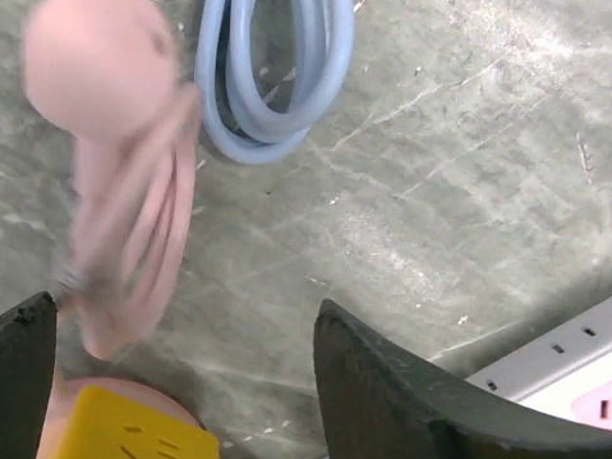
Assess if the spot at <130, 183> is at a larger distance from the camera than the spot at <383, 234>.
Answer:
No
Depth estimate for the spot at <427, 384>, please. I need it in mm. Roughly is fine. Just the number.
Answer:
93
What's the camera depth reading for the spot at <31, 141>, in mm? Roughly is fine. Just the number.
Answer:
215
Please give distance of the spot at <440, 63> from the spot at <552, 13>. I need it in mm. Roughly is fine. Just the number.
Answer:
43
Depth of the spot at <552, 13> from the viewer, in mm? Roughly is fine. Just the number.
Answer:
223
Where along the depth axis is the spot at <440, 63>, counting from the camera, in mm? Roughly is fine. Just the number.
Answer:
223
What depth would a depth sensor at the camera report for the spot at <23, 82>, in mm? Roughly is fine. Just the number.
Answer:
209
